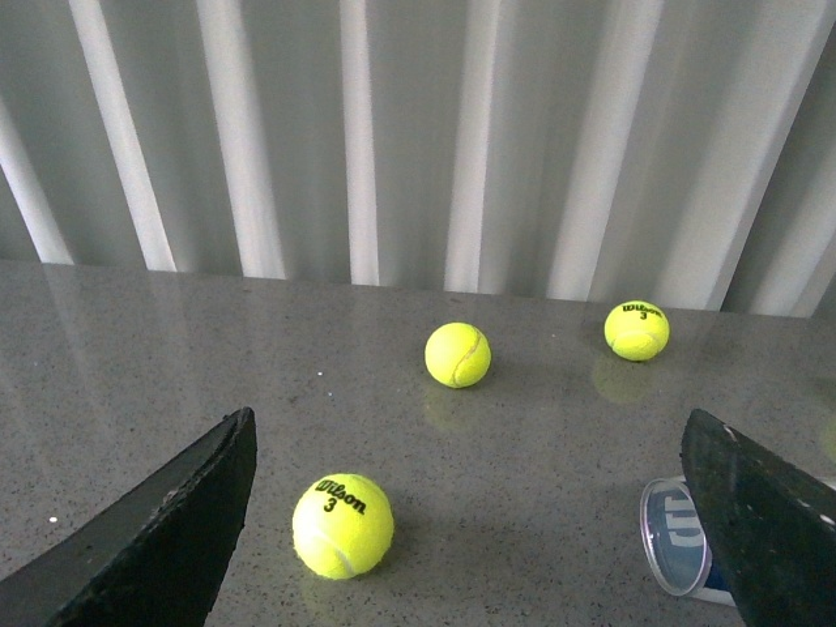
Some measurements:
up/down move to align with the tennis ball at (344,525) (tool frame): 8.2 in down
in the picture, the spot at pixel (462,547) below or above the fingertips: below
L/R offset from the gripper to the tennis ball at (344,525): 2.2 in to the left
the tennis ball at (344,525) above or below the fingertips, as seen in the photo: below
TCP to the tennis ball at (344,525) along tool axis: 5.6 in
